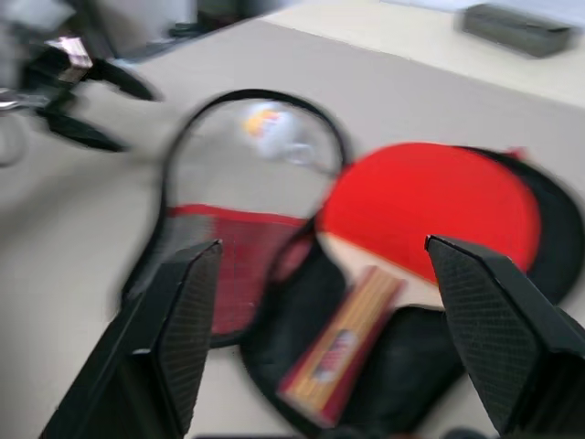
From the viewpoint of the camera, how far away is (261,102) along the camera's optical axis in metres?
0.37

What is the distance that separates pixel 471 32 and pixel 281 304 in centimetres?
55.8

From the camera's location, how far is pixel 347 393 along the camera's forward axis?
0.18 m

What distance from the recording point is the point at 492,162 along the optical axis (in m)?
0.29

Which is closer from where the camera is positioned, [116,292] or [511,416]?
[511,416]

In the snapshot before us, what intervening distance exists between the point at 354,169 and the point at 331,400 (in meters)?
0.18

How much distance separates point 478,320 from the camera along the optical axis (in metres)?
0.08

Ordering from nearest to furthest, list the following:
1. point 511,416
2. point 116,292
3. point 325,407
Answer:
point 511,416, point 325,407, point 116,292

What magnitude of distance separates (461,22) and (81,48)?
55.3cm

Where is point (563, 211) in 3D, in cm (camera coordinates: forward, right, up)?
(26.0, 20.0, 0.5)

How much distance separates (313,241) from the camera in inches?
10.18

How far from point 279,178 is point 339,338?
172 millimetres

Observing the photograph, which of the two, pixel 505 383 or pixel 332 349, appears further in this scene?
pixel 332 349

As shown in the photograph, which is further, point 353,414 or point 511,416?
point 353,414

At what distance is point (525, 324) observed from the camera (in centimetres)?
6.3

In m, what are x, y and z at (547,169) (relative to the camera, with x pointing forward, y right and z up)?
(0.301, 0.218, 0.042)

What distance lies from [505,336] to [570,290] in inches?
8.01

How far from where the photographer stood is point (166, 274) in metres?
0.07

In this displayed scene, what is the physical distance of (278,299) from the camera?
23.1 centimetres

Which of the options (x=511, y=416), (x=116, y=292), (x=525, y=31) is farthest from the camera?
(x=525, y=31)

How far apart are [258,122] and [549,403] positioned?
0.33 meters

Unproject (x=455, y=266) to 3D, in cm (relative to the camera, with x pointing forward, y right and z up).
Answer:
(8.8, 4.1, -1.2)

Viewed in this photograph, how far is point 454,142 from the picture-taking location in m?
0.34
